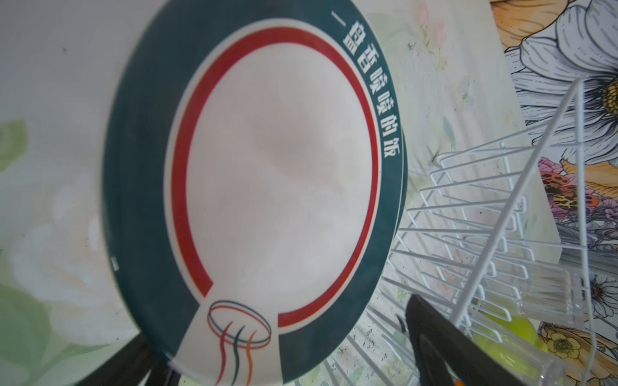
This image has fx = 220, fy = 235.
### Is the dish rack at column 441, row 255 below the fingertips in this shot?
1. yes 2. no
2

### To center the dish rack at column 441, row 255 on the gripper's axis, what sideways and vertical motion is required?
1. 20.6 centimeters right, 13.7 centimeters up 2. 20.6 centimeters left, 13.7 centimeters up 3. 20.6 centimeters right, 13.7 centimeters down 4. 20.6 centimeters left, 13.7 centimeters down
3

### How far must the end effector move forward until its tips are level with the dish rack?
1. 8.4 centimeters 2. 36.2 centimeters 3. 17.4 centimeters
3

